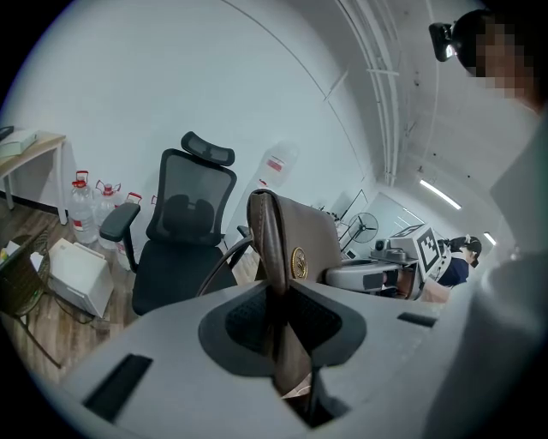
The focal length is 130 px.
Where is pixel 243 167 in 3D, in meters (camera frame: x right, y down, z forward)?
(-0.303, -0.499, 1.201)

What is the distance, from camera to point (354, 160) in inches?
89.01

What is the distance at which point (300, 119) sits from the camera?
118.8cm

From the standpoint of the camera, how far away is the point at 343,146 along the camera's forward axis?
182.1 cm

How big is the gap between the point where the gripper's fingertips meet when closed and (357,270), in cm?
9.6

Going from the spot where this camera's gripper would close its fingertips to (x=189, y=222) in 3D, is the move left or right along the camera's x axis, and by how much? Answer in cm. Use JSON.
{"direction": "left", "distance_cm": 54.7}

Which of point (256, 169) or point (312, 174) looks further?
point (312, 174)

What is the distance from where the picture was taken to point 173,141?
0.726 m

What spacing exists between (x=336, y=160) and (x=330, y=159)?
0.152m

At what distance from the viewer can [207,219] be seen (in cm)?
80.8

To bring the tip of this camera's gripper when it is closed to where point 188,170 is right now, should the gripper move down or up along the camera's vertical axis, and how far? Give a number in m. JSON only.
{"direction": "up", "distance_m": 0.367}

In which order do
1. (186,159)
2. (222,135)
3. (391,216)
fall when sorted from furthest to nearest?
1. (391,216)
2. (222,135)
3. (186,159)

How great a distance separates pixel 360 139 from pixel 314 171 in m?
1.313

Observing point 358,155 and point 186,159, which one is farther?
point 358,155

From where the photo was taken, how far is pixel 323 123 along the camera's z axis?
135.9 cm

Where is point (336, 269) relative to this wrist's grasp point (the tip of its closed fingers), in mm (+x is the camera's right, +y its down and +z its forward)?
(69, 11, 37)

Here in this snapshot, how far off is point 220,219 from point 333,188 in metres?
2.253

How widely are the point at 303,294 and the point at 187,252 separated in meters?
0.864

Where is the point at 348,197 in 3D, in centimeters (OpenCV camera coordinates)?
(192.2, -54.4, 309.1)

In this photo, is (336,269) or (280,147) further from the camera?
(280,147)

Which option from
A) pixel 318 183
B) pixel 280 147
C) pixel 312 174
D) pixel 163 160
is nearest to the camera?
pixel 163 160

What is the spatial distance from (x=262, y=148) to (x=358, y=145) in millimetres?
2033

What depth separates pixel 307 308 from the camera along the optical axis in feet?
0.241

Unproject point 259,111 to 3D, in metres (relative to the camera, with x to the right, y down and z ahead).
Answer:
(-0.129, -0.948, 0.943)

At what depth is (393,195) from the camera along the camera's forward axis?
3.331m

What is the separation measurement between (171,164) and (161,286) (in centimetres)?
70.0

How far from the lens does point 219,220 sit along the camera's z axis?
863 millimetres
